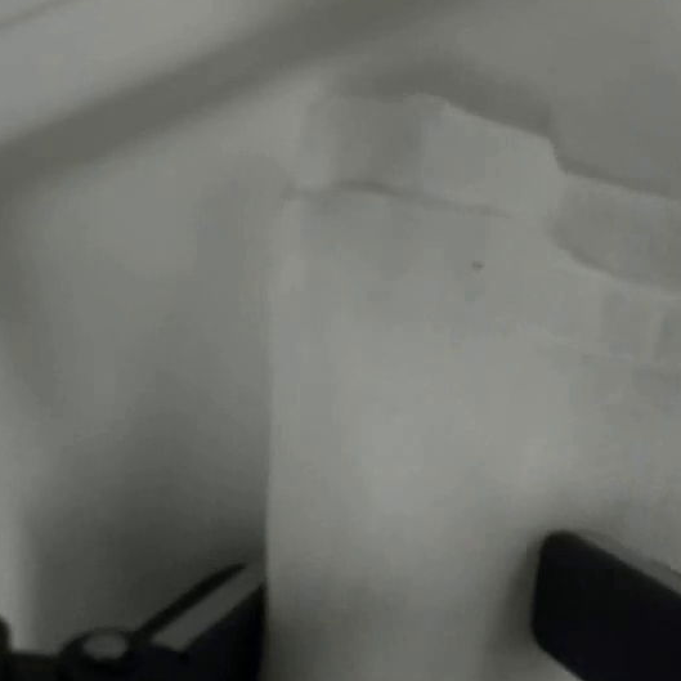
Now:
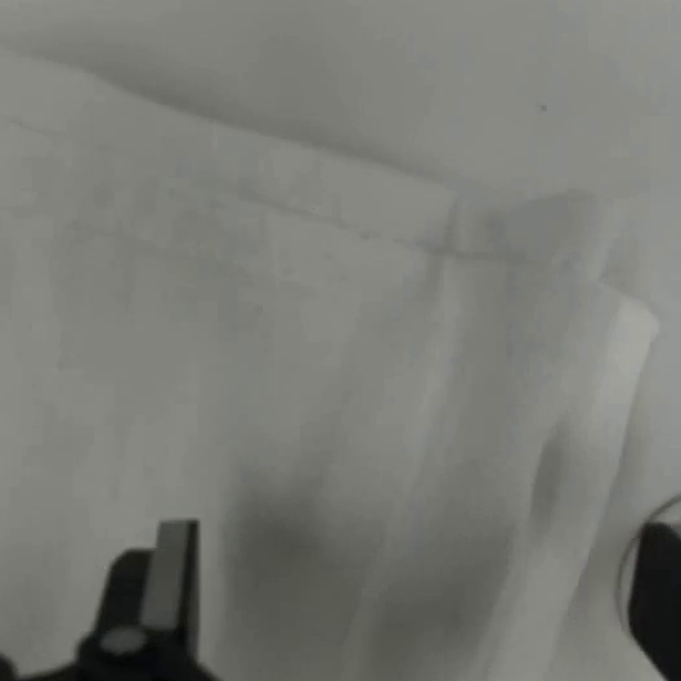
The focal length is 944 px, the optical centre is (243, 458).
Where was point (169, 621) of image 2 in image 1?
on the gripper
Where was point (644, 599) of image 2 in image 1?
on the gripper
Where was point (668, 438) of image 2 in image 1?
out of view
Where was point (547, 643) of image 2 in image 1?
out of view
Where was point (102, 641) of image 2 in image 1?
on the gripper
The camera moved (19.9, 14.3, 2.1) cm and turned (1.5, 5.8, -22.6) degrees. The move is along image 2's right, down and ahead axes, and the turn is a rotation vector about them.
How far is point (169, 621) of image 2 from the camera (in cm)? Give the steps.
Same point in image 1: it moves with the camera, so can't triangulate
Estimated depth ≈ 12.6 cm
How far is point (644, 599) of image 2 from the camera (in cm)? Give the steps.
Same point in image 1: it moves with the camera, so can't triangulate
Estimated depth ≈ 16.5 cm
